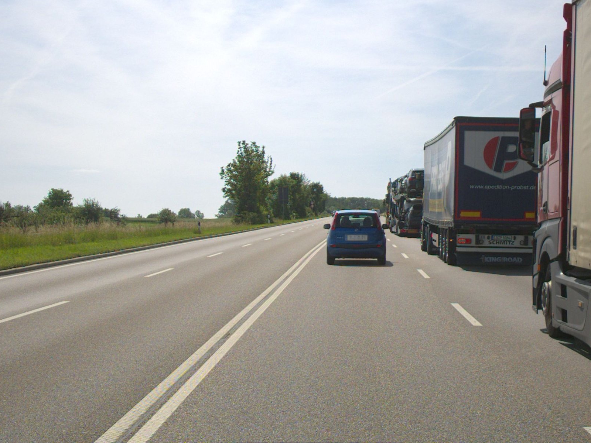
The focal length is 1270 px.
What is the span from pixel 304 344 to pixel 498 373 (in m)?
2.97

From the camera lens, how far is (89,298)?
856 inches

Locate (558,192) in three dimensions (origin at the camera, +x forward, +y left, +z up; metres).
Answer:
(15.32, -3.19, 0.35)

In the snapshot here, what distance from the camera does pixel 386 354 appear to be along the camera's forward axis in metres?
13.6

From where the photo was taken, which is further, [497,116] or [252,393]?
[497,116]

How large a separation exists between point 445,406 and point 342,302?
11158 mm

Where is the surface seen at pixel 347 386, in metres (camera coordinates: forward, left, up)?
(11.07, -0.45, -1.43)

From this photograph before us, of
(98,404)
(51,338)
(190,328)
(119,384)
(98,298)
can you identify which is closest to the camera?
(98,404)

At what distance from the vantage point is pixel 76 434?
8.72 m

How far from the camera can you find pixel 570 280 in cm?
1434

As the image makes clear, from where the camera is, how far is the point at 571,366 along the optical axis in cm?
1259

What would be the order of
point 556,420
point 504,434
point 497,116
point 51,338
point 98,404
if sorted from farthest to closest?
point 497,116
point 51,338
point 98,404
point 556,420
point 504,434

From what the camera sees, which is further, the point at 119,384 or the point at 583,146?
the point at 583,146

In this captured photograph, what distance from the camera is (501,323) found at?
1734cm

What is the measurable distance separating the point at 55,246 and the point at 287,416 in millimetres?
31955

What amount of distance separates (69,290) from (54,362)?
11590mm

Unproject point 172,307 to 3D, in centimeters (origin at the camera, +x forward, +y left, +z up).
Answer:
(1997, 194, -135)

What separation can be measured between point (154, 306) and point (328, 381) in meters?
9.02

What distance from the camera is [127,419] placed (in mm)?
9270

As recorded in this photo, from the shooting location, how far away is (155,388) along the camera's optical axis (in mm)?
10834

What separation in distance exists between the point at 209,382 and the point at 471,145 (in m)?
21.9

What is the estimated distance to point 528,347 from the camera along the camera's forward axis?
14.5 m

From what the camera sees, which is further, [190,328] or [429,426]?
[190,328]
